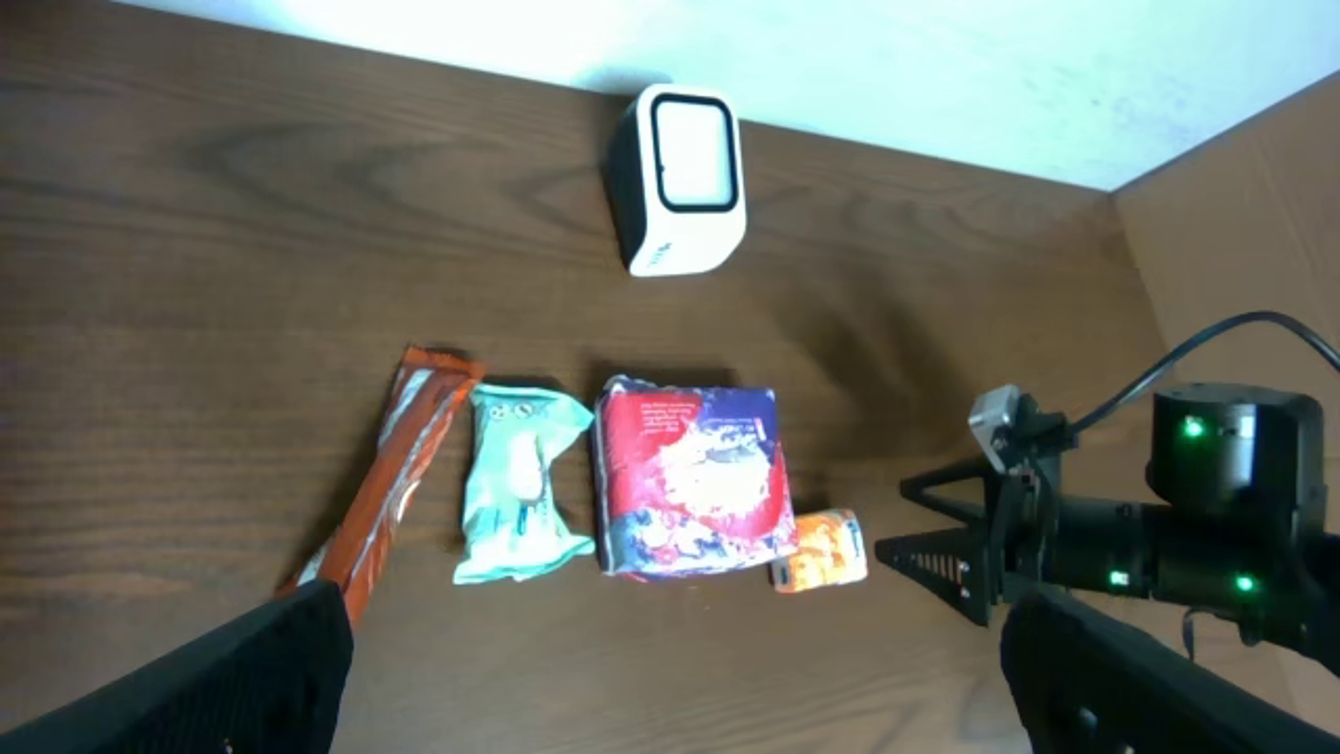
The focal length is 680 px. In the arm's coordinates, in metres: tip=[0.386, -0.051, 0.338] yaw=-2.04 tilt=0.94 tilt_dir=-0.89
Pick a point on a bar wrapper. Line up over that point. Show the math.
Bar wrapper: pixel (691, 463)
Going straight down, the gripper lands at: (371, 636)
Error right in the image ≈ 0.168 m
Error up in the image ≈ 0.106 m
Image right, in the arm's axes = (cos(yaw), sin(yaw)) = (cos(-2.04), sin(-2.04)) = (-0.452, -0.892)
Image up, in the arm's axes = (-sin(yaw), cos(yaw)) = (0.892, -0.452)
Move = error right × image right + error up × image up = 0.168 × (-0.452, -0.892) + 0.106 × (0.892, -0.452) = (0.019, -0.198) m
Goal = tip + move = (0.386, -0.051) + (0.019, -0.198) = (0.405, -0.249) m
Distance to move = √(0.019² + (-0.198)²) = 0.199 m
Lined up before moving (within 0.02 m)? 0.199 ≥ 0.02, so no
